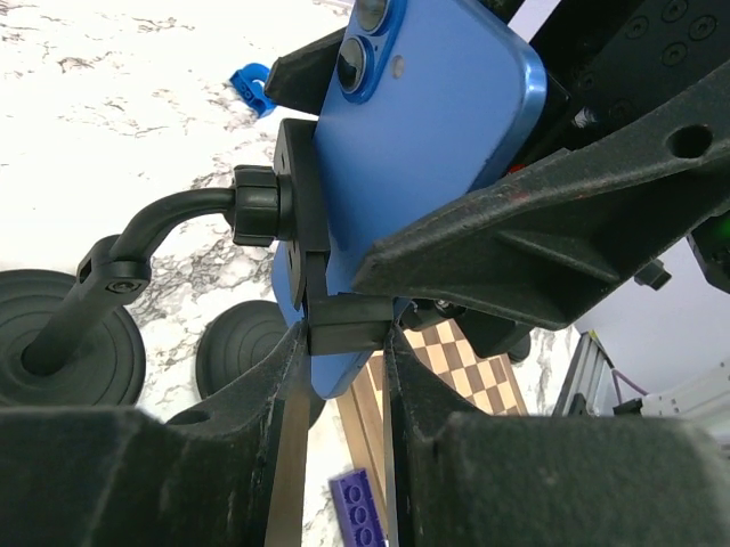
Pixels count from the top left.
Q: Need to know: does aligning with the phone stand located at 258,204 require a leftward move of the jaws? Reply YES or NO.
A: YES
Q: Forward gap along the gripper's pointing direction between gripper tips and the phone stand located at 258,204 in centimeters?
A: 3.5 centimeters more.
